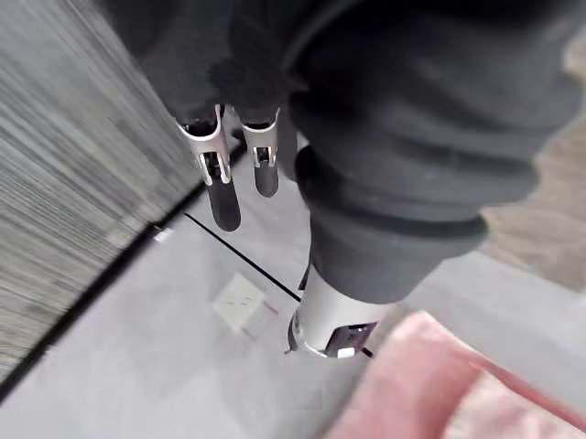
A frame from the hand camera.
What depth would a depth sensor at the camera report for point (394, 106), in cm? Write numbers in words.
Six centimetres.
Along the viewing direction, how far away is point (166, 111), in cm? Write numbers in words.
Sixty-two centimetres.
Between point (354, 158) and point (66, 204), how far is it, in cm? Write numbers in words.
Sixty-eight centimetres.
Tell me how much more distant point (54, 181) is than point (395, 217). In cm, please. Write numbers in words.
Forty-five centimetres.
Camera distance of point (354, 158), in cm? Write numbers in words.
Seven centimetres.
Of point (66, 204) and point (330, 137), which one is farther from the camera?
Point (66, 204).
